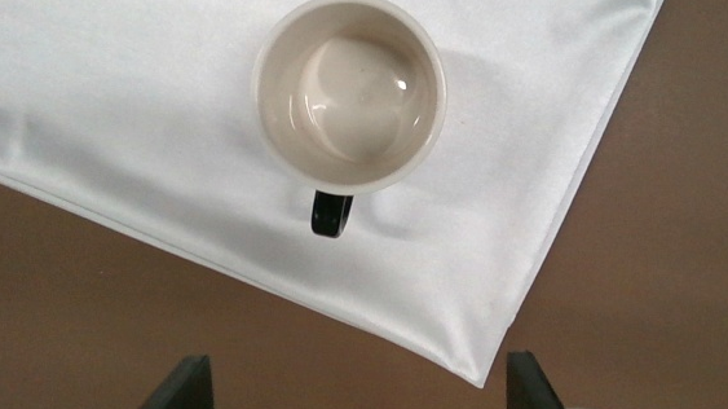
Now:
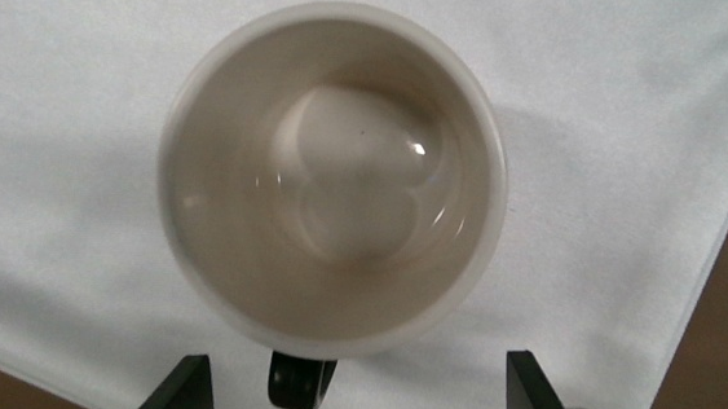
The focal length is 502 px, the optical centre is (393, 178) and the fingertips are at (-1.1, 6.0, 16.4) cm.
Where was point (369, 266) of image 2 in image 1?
[368, 159]
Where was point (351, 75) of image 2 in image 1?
[354, 31]
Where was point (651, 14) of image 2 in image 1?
out of view
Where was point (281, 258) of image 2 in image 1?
[311, 151]
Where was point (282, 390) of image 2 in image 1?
[320, 223]
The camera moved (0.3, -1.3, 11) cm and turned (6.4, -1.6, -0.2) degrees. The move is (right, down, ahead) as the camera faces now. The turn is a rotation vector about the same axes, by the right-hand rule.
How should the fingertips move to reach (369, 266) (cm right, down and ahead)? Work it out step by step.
In image 1: (368, 159)
Lens distortion: small
With the camera's turn undone = (368, 159) rotated by (-6.4, 1.6, 0.2) degrees = (382, 215)
Shift in y = 215 − 266 = -51 px
Pixels from centre = 215 − 178 = 37 px
Depth = (focal length × move down − pixels from centre × move ahead) ÷ shift = (502 × (-1.3) − 37 × 11) ÷ (-51) = (-652.6 − 407) ÷ (-51) = -1059.6 ÷ (-51) = 20.8 cm
Right of the camera = (x − centre x) × depth ÷ focal length = (369 − 393) × 20.8 ÷ 502 = -1.0 cm
Down from the camera = (y − centre y) × depth ÷ focal length = (266 − 178) × 20.8 ÷ 502 = 3.6 cm
From the fingertips = (right, down, depth) − fingertips = (-1.0, 3.6, 20.8) − (-1.1, 6.0, 16.4) = (0.1, -2.4, 4.4) cm
Is that point where the fingertips would close? no
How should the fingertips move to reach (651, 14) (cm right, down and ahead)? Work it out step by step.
In image 1: out of view, so can't triangulate
Depth ≈ 20.5 cm
Right of the camera = (x − centre x) × depth ÷ focal length = (651 − 393) × 20.5 ÷ 502 = 10.5 cm
Down from the camera = (y − centre y) × depth ÷ focal length = (14 − 178) × 20.5 ÷ 502 = -6.7 cm
From the fingertips = (right, down, depth) − fingertips = (10.5, -6.7, 20.5) − (-1.1, 6.0, 16.4) = (11.6, -12.7, 4.1) cm
Is that point where the fingertips would close? no
